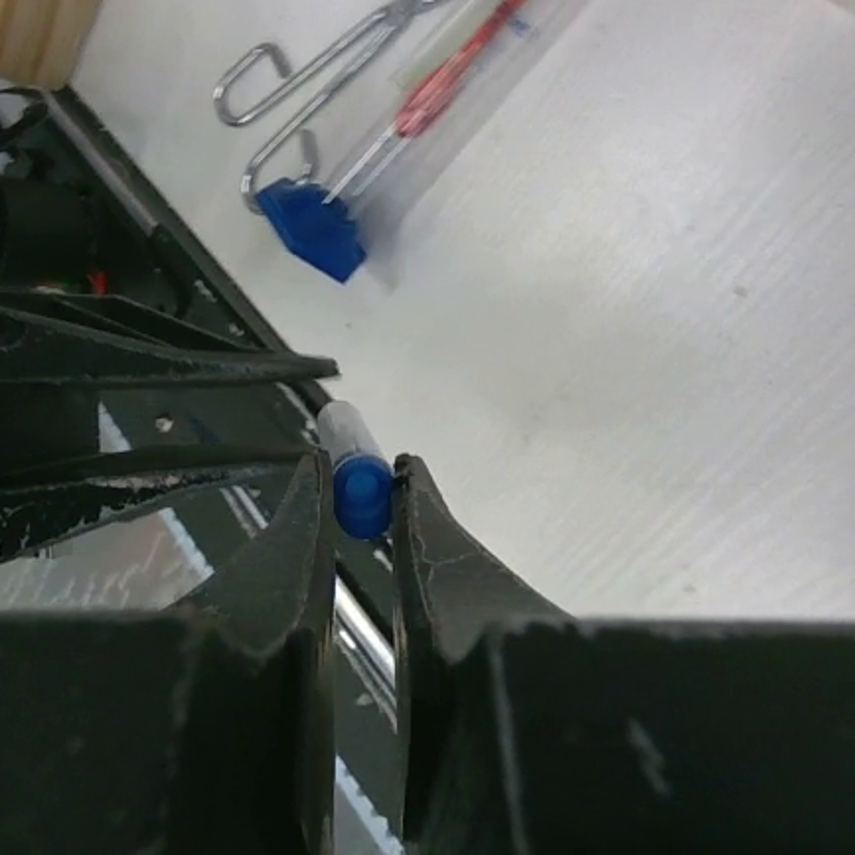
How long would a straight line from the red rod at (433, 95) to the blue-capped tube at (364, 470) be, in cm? Close to 22.3 cm.
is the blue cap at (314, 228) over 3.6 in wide no
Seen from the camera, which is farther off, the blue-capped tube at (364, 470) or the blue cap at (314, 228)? It's the blue cap.
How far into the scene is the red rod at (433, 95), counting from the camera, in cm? It's 31.0 cm away.
